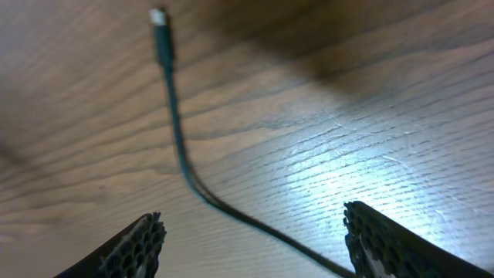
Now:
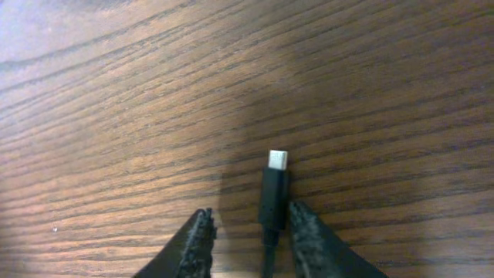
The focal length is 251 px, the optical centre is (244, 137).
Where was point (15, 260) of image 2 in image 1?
[14, 125]
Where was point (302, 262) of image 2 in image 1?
on the gripper
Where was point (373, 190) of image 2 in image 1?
out of view
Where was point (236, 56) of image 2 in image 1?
out of view
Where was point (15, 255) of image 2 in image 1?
[12, 122]
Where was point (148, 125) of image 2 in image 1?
out of view
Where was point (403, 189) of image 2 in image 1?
out of view
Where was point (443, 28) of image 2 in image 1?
out of view
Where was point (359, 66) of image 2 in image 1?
out of view
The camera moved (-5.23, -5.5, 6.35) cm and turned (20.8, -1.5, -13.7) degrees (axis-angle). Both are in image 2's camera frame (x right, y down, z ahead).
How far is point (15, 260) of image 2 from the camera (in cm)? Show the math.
In image 1: (14, 125)
Lens distortion: small
Without the rotation = (14, 125) rotated by (-20.8, 1.5, 13.7) degrees = (22, 163)
Parallax in y = 163 - 260 = -97 px
Pixels from centre = 163 - 137 = 26 px
Depth = (focal length * move down - pixels from centre * move ahead) / parallax = (251 * (-5.5) - 26 * 6.35) / (-97) = (-1380.5 - 165.1) / (-97) = -1545.6 / (-97) = 15.9 cm
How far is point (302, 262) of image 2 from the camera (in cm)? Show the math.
In image 1: it moves with the camera, so can't triangulate
Estimated depth: about 7.5 cm
